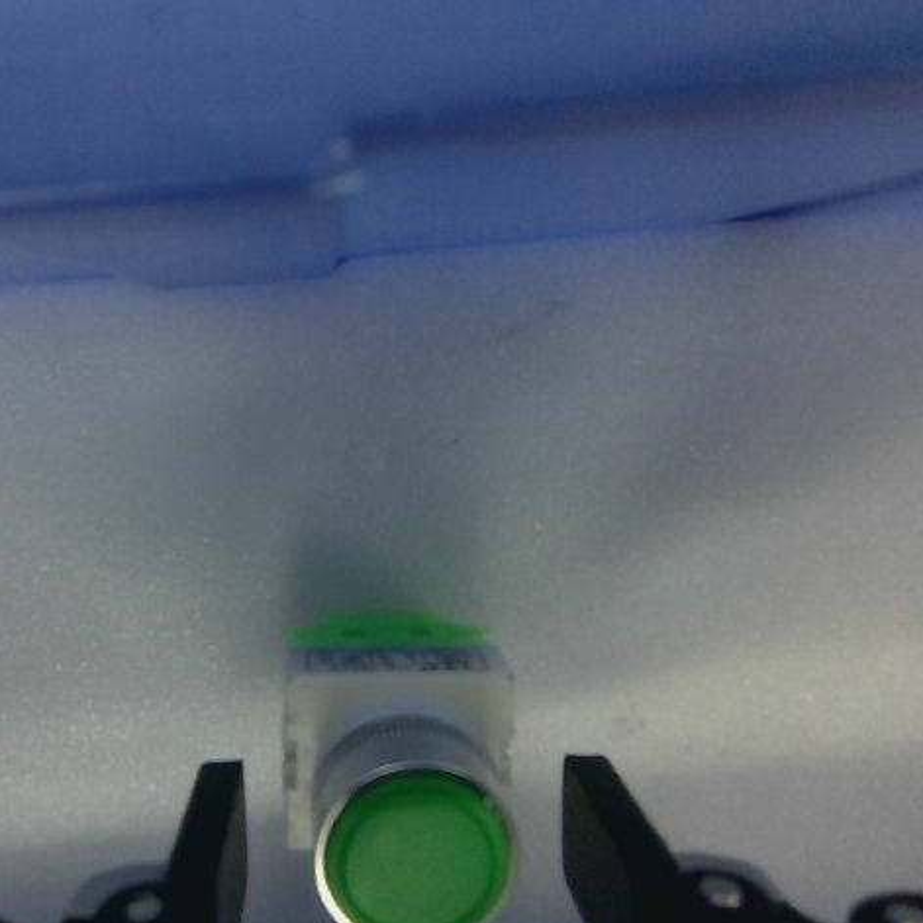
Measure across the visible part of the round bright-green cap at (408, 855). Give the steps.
Actual size ≈ 3.0 cm
Endpoints: (324, 855), (512, 855)
Size in pixels = 512 − 324 = 188 px
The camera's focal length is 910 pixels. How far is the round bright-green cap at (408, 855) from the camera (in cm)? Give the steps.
Depth = focal length × actual size / size in pixels = 910 × 3.0 / 188 = 14.5 cm
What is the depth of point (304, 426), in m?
0.196
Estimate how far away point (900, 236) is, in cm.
19.2
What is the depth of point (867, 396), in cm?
19.7
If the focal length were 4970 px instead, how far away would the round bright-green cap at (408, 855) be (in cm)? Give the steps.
Depth = focal length × actual size / size in pixels = 4970 × 3.0 / 188 = 79.3 cm
